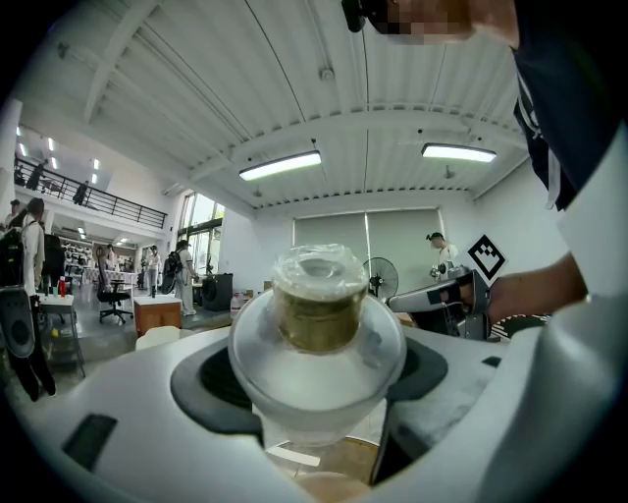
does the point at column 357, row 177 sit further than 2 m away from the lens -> Yes.
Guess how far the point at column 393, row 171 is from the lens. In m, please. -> About 2.34 m.
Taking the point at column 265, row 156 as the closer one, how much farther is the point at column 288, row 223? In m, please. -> About 1.68 m.
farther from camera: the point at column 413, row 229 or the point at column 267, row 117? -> The point at column 413, row 229.
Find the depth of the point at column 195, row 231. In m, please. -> About 4.90 m.
